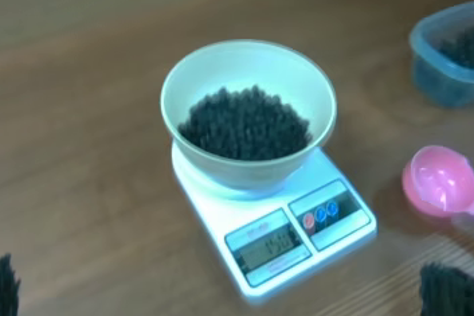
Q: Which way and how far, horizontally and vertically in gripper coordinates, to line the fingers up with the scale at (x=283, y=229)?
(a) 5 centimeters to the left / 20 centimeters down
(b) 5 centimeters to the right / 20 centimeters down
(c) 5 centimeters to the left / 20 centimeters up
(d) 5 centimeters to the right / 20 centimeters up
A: (b)
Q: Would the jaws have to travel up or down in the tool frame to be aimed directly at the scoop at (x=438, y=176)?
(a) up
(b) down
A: (b)
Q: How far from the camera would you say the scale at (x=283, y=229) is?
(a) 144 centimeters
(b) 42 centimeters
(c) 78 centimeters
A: (b)
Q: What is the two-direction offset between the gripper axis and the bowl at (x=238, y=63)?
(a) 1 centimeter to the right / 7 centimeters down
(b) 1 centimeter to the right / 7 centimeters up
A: (a)
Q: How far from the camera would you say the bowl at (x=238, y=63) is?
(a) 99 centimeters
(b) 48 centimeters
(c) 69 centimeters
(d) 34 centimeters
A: (b)
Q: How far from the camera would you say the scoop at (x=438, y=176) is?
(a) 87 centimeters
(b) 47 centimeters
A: (b)
